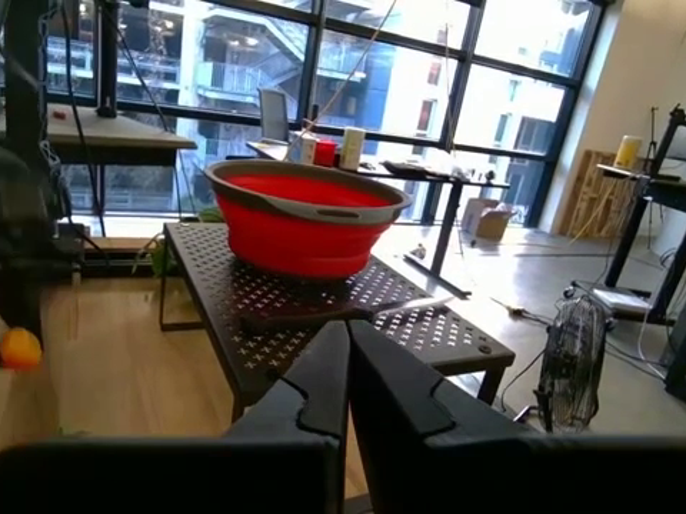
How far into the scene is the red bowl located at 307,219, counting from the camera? 14.1 inches
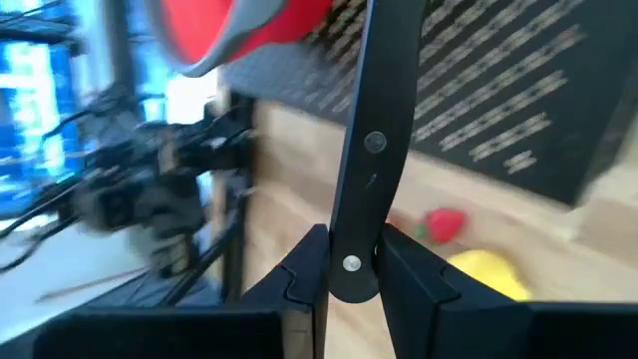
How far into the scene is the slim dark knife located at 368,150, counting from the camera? 3.6 inches
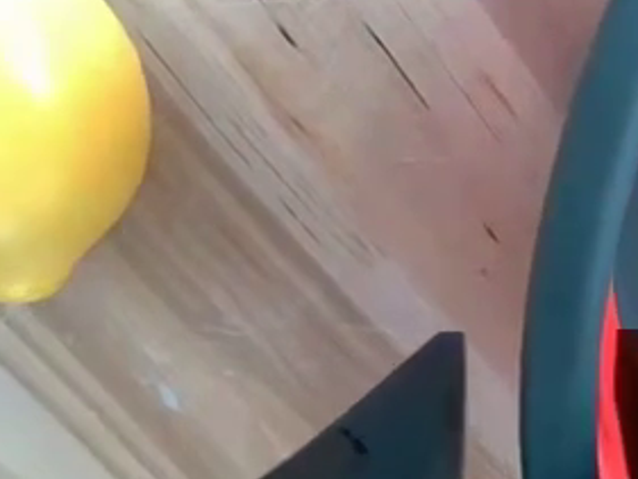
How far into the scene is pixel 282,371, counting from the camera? 7.0 inches
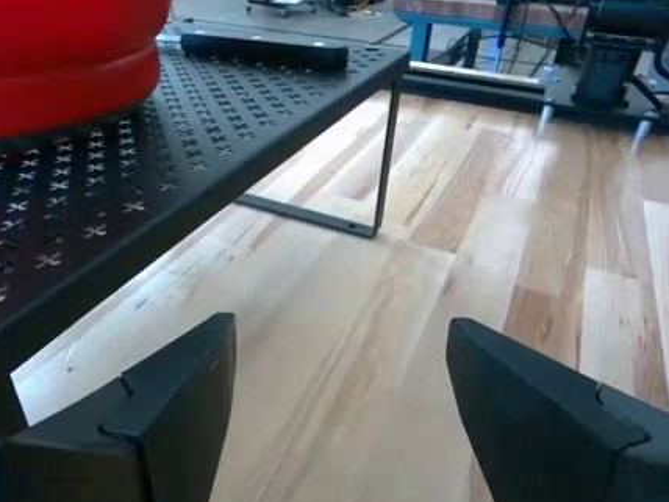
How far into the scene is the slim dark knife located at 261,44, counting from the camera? 12.0 inches
